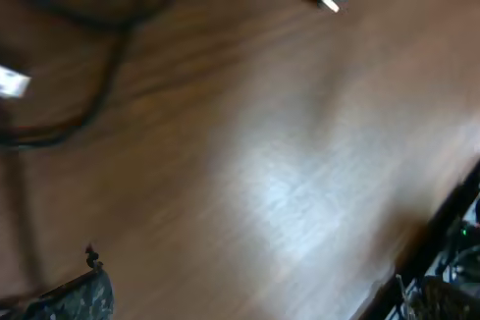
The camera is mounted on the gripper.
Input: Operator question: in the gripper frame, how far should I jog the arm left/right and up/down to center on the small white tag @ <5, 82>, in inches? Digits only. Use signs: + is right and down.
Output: -4.5, -1.9
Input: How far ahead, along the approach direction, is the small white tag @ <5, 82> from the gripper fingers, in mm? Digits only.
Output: 71
